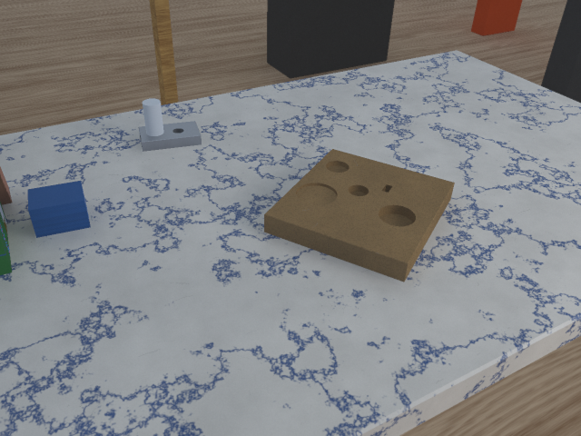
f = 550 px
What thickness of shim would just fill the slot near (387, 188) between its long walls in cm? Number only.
0.6
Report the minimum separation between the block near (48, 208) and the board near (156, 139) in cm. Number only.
11.2
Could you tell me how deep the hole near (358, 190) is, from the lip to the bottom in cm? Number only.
0.7
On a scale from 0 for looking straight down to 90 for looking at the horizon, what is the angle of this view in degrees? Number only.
55
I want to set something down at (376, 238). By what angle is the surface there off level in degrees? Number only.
0
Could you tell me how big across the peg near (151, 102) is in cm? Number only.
1.9
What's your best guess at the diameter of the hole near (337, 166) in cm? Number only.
2.3
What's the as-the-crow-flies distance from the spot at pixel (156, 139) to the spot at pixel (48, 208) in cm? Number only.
16.8
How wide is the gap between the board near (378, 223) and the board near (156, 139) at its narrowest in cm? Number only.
14.4
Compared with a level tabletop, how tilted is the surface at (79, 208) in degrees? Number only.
90
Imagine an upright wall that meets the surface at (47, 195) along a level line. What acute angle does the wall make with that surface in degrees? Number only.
90
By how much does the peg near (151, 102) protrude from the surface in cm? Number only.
3.6
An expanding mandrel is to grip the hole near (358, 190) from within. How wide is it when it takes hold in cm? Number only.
1.9
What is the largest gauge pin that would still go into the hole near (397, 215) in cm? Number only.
3.3
